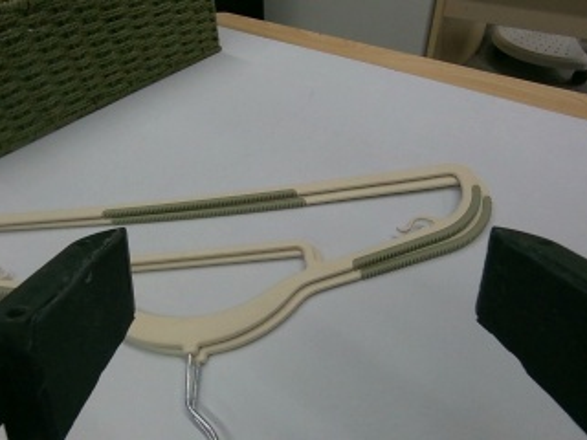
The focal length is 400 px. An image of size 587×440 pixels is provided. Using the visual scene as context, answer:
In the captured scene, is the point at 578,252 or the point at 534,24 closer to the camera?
the point at 578,252

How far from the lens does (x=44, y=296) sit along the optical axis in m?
0.06

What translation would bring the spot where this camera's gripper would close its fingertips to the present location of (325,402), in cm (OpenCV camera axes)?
(1.4, 8.4, 8.7)

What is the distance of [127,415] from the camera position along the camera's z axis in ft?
0.64

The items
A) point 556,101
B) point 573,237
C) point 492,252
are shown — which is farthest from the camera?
point 556,101

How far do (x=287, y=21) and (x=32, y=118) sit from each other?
1.59m

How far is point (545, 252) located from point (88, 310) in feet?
0.30

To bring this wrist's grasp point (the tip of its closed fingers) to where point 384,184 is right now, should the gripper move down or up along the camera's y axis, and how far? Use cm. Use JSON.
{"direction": "up", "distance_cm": 3.4}

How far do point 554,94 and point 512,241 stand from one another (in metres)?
0.44

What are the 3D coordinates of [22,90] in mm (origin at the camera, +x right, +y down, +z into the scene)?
(-254, -121, 356)

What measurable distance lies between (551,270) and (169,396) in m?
0.19

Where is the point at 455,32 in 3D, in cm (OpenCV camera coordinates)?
(61.0, -71.1, 153.7)

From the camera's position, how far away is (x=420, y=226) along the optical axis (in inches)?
11.12

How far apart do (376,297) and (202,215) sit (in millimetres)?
139

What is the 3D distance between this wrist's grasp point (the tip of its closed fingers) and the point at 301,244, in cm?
15.5

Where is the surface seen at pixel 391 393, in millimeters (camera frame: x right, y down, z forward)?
(49, 86, 202)

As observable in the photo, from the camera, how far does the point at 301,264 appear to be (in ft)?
0.86

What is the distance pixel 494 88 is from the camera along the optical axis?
0.46m

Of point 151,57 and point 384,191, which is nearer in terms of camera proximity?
point 384,191

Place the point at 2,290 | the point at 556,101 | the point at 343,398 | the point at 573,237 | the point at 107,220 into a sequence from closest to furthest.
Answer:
the point at 343,398, the point at 2,290, the point at 573,237, the point at 107,220, the point at 556,101

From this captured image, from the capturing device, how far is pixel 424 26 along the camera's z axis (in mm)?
1406

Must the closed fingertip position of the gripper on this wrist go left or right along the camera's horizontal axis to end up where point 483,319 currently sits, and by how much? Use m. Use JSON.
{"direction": "right", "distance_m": 0.044}

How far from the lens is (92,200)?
1.036ft

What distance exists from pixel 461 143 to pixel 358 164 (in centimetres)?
9.3

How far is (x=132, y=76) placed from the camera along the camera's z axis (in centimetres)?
43.8

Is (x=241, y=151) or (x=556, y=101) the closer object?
(x=241, y=151)

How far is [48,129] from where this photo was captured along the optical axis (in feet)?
1.27
